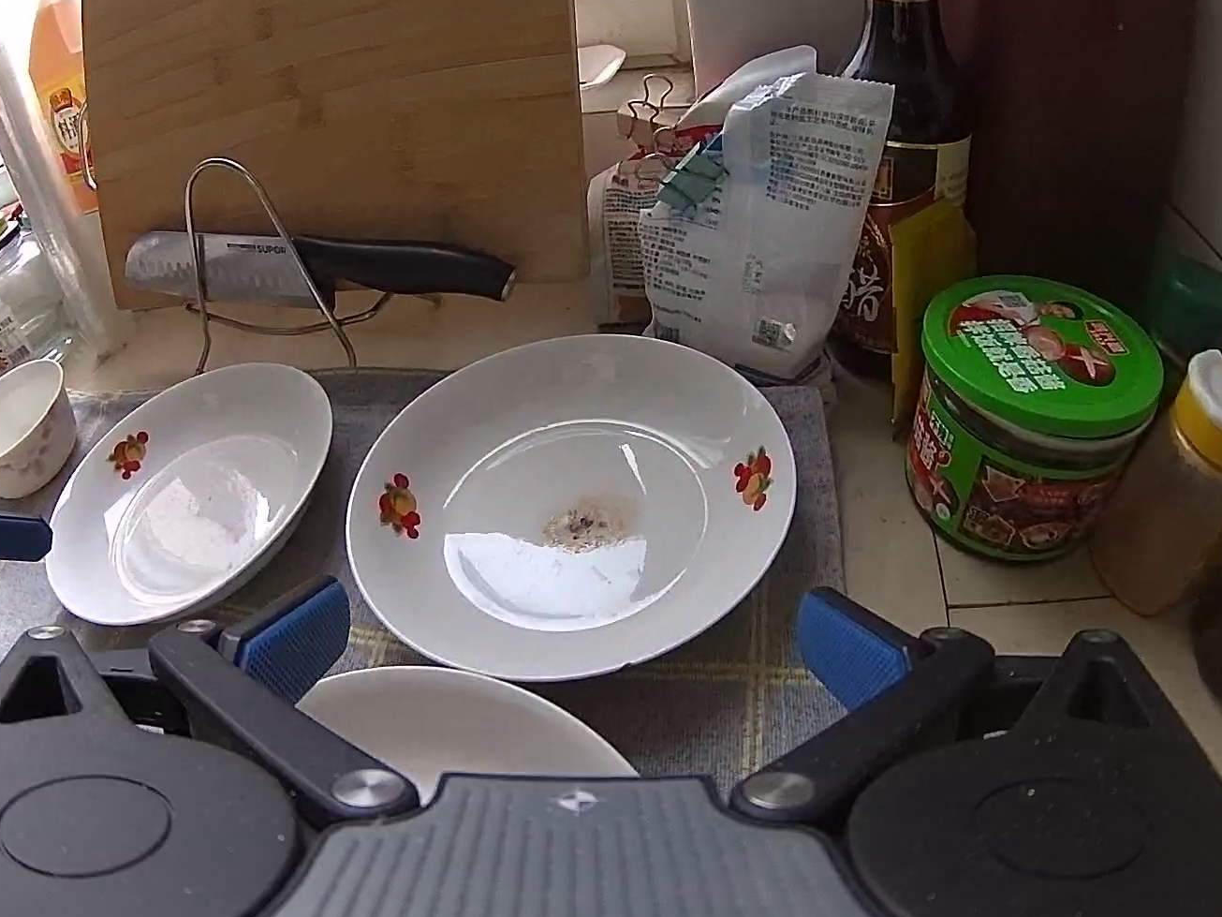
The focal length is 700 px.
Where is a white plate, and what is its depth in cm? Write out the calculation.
Pixel: (551, 516)
Opposite edges: (352, 568), (789, 447)
Size in the image = √((789 - 352)² + (568 - 447)²) = 453 px
True size ≈ 17.7 cm
Distance = focal length × true size / size in the image = 700 × 17.7 / 453 = 27.4 cm
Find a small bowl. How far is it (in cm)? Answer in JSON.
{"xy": [15, 461], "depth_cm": 33.9}
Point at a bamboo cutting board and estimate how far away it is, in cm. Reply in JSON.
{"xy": [363, 34], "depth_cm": 31.6}
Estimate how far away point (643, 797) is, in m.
0.055
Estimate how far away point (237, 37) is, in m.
0.329
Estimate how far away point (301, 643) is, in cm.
10.7
